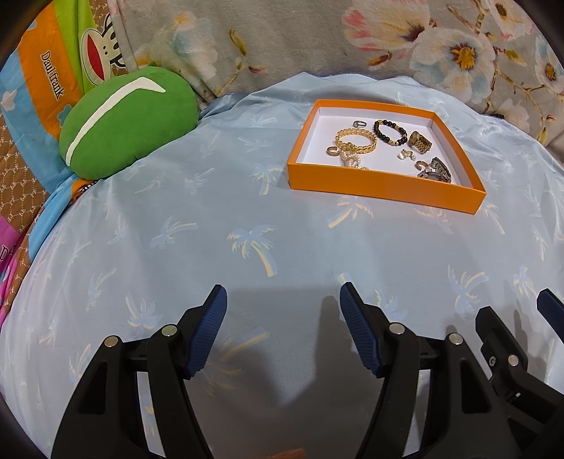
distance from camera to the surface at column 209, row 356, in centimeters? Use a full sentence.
The distance from the camera to the surface at column 209, row 356 is 11.3 cm.
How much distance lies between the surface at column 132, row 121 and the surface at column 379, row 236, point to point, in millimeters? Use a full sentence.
The direct distance between the surface at column 132, row 121 and the surface at column 379, row 236 works out to 467 mm.
